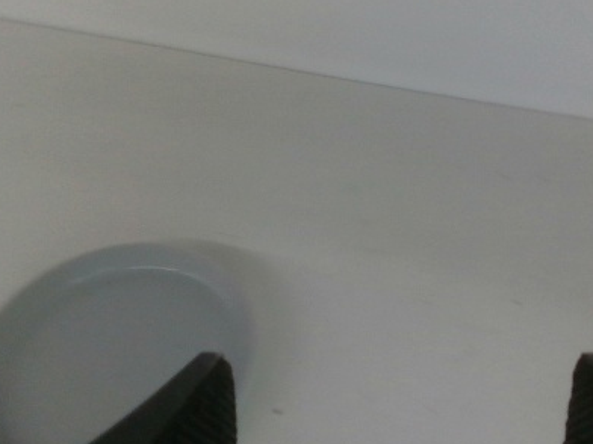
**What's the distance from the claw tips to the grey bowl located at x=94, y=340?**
16.6 inches

